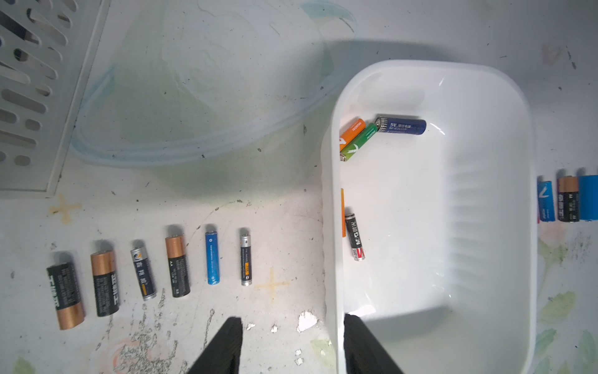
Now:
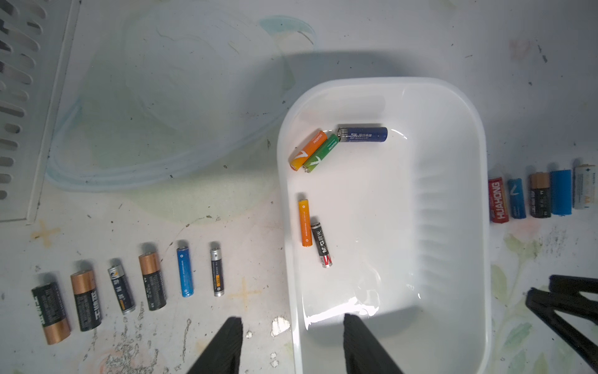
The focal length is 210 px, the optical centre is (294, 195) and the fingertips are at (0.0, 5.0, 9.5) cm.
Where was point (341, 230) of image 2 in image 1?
[374, 223]
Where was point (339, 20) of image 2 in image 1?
[381, 11]
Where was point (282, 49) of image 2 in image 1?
[323, 35]
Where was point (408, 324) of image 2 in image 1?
[437, 324]
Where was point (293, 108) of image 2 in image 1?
[348, 87]
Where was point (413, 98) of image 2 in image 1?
[460, 89]
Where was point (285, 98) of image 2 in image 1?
[323, 84]
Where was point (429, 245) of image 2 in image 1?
[462, 243]
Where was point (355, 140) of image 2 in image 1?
[393, 131]
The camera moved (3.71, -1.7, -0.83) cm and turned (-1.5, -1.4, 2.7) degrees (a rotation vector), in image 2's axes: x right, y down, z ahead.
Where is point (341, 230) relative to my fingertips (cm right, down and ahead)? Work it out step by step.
In image 1: (374, 223)
Lens distortion: small
With the camera's turn undone = (374, 223) rotated by (1.5, 1.4, -2.7) degrees = (381, 214)
Shift in x = 381 - 341 = 40 px
Pixels from centre = 381 - 294 = 87 px
Depth = (focal length * move right - pixels from centre * move ahead) / shift = (210 * 3.71 - 87 * (-0.83)) / 40 = (779.1 - (-72.21)) / 40 = 851.31 / 40 = 21.3 cm
Right of the camera ~ 4.8 cm
Down from the camera ~ 3.3 cm
Offset = (right, down, depth) - fingertips = (4.8, 3.3, 21.3) - (0.0, 5.0, 9.5) = (4.8, -1.7, 11.8) cm
Between the fingers? no
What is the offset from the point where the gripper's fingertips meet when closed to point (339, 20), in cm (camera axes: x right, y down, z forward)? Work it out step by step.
In image 1: (381, 11)
Lens distortion: small
With the camera's turn undone = (381, 11) rotated by (1.5, 1.4, -2.7) degrees = (380, -5)
Shift in x = 380 - 339 = 41 px
Pixels from centre = 380 - 294 = 86 px
Depth = (focal length * move right - pixels from centre * move ahead) / shift = (210 * 3.71 - 86 * (-0.83)) / 41 = (779.1 - (-71.38)) / 41 = 850.48 / 41 = 20.7 cm
Right of the camera ~ 4.6 cm
Down from the camera ~ -16.2 cm
Offset = (right, down, depth) - fingertips = (4.6, -16.2, 20.7) - (0.0, 5.0, 9.5) = (4.6, -21.2, 11.2) cm
Between the fingers? no
